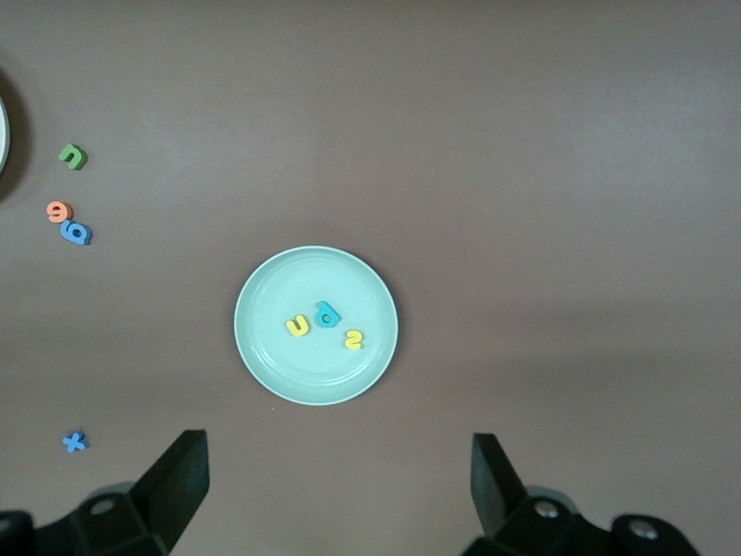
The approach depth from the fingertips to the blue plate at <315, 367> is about 0.40 m.
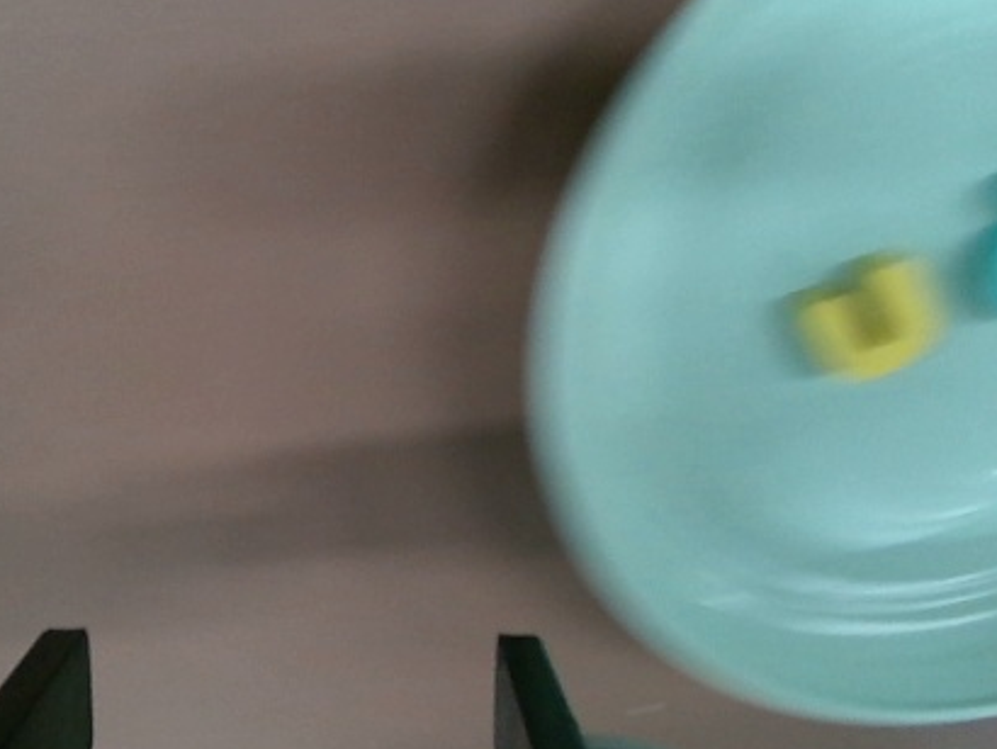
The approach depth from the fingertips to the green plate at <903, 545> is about 0.06 m.
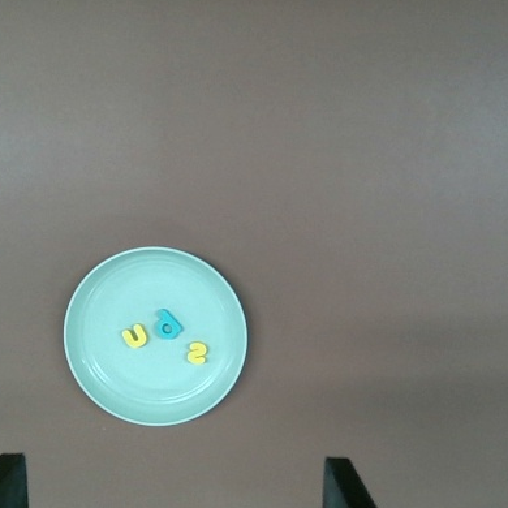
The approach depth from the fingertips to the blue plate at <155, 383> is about 0.40 m.
